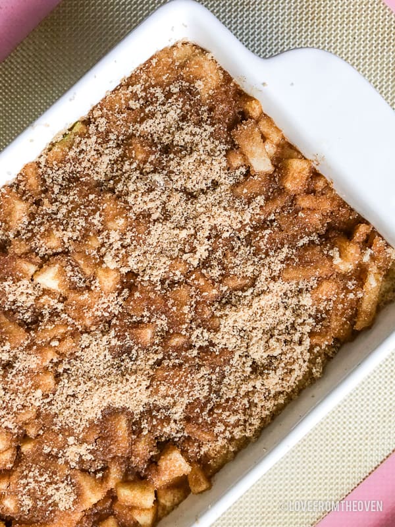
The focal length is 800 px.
The diced apple chunk @ (x=369, y=298) — depth, in metres? Reply in plain English.
It's about 0.479 m away.

What's the as-the-crow-flies distance from the surface at (x=83, y=147) to the diced apple chunk @ (x=369, y=298), in metres? Reply in plain English.
Roughly 0.192 m in a straight line.

What's the camera's distance to the surface at (x=266, y=74), in metres? Reply in plain English.
0.447 m or so.

